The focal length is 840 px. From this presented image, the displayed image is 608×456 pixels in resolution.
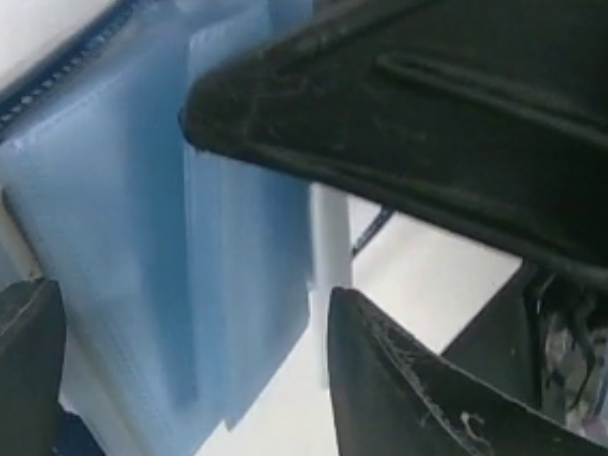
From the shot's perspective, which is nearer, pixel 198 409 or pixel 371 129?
pixel 371 129

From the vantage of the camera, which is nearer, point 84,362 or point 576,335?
point 84,362

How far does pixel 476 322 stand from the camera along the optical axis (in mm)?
375

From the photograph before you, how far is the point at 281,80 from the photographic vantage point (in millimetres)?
146

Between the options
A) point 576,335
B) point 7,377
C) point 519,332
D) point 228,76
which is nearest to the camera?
point 7,377

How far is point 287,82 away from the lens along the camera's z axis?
146mm

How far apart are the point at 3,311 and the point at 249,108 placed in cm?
5.6

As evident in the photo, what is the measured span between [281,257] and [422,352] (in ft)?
0.26

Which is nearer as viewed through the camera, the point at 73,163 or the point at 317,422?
the point at 73,163

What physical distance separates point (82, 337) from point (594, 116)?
10.6 cm

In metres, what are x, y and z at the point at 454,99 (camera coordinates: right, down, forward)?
(0.026, -0.022, 0.148)

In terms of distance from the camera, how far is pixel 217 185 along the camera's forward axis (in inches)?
6.58

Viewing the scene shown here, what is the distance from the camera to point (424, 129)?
5.93 inches

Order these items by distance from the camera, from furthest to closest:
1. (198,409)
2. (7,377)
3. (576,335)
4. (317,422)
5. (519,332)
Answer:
(576,335) > (519,332) > (317,422) > (198,409) > (7,377)

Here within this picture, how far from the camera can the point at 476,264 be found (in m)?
0.37

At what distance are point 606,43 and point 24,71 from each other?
0.361ft

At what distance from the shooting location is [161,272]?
17.5cm

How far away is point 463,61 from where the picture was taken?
5.75 inches

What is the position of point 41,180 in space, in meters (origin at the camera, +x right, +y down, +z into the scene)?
(-0.049, -0.009, 0.152)

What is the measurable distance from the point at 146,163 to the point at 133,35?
0.03 metres

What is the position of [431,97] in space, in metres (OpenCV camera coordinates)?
(0.022, -0.023, 0.148)

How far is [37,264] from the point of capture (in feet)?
0.53

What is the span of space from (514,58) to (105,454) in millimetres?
123
